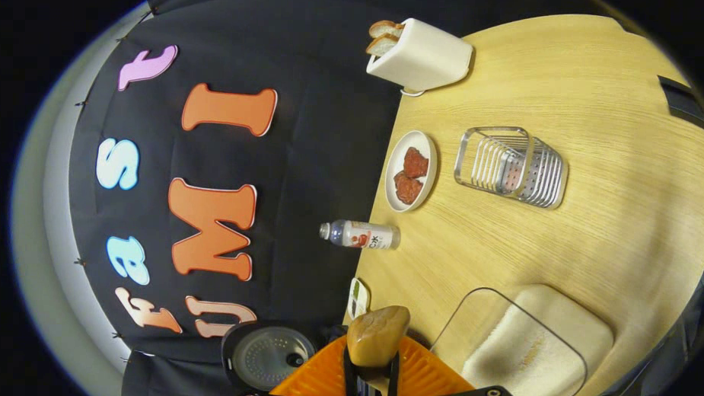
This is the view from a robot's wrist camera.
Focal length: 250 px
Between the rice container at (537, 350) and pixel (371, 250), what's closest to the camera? Going with the rice container at (537, 350).
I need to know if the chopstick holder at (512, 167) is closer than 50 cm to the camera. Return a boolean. True
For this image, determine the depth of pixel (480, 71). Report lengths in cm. 34.0 cm or so.
